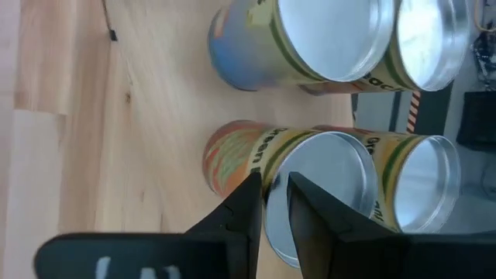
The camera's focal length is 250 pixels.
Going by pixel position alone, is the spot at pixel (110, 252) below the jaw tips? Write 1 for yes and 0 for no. 1
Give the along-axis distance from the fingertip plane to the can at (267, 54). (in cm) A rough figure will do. Around 3cm
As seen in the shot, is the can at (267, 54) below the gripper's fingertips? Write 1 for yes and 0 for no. 0
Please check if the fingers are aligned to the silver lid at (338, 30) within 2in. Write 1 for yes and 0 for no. 0
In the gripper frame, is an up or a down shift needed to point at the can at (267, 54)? Up
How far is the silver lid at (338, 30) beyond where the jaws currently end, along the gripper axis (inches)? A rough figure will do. Around 1in
